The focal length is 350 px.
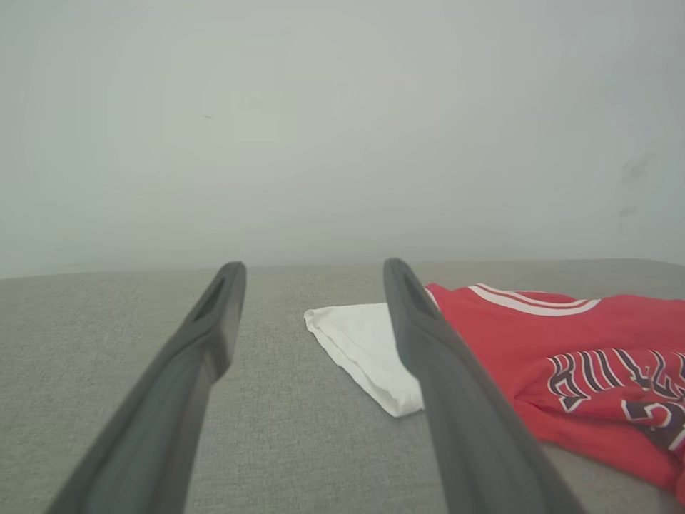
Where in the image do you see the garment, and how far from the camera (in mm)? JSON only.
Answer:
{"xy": [609, 343], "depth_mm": 316}

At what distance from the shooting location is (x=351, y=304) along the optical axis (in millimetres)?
368

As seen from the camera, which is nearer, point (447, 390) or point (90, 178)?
point (447, 390)

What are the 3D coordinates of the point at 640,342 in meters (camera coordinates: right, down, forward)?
(0.273, 0.078, 0.321)

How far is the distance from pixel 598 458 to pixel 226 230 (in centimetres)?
55.6

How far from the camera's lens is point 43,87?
45.4cm

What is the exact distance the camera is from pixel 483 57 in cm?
55.4

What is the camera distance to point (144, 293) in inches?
14.47

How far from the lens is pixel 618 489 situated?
0.218 meters

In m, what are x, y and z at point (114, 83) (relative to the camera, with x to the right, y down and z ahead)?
(-0.328, -0.250, 0.471)

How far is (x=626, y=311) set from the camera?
0.345 m

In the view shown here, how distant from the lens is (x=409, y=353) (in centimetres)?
8.1

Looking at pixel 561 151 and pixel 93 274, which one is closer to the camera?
pixel 93 274

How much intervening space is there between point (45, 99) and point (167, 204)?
220 mm

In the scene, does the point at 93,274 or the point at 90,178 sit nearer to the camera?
the point at 93,274

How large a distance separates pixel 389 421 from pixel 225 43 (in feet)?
1.704

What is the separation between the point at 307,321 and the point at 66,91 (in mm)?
488

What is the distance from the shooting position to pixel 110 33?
0.443m
